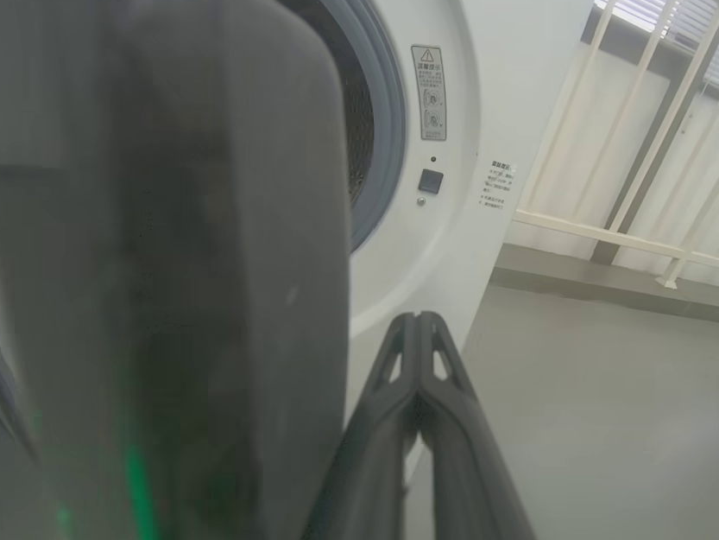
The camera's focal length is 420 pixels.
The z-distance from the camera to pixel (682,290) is 156 centimetres.
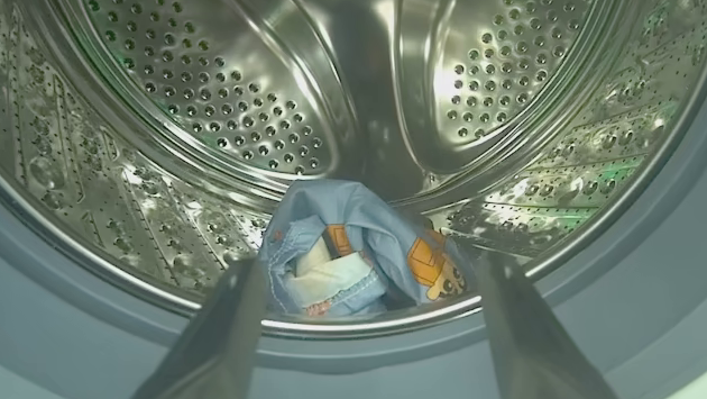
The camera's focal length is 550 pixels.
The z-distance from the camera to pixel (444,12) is 45 centimetres.
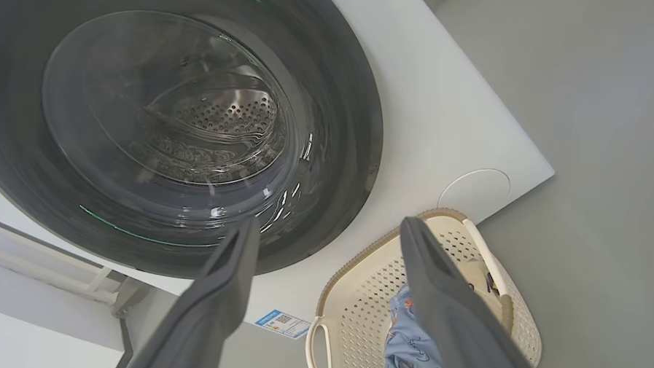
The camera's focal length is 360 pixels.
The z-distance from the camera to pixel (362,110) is 39 centimetres.
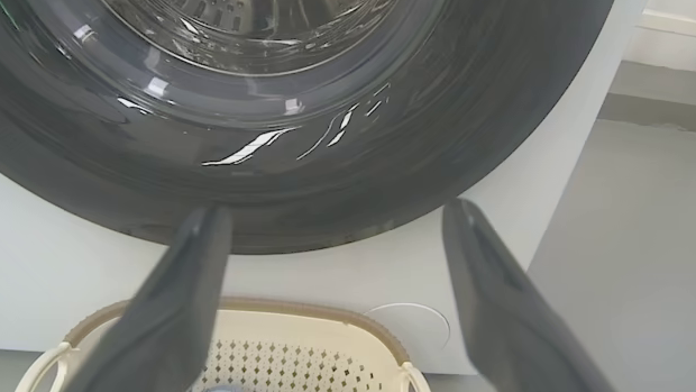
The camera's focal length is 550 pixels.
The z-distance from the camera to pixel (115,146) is 40 centimetres.
